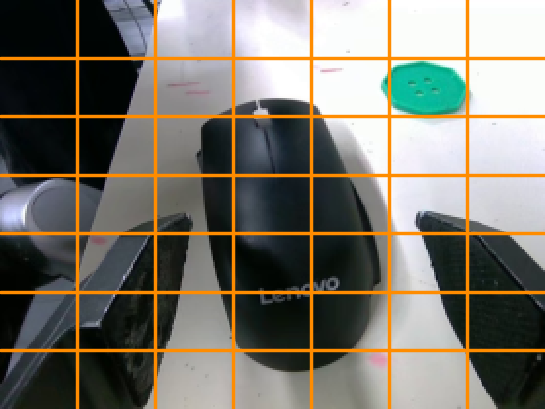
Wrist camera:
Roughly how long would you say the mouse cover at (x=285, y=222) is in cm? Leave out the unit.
11.2
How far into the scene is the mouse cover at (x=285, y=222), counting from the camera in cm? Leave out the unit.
11.7
